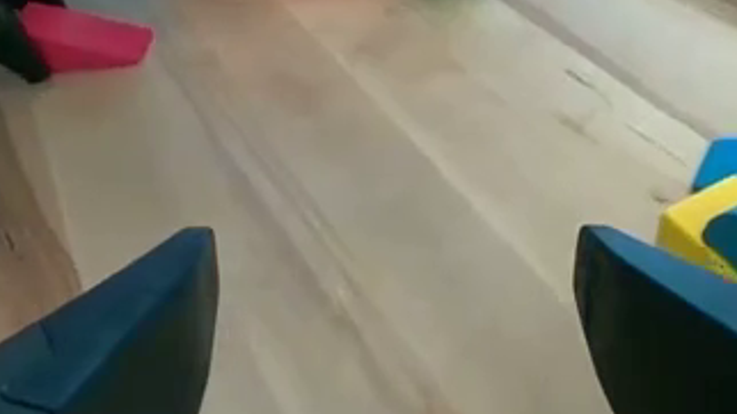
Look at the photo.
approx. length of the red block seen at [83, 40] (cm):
5.5
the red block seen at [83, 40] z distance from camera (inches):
14.3
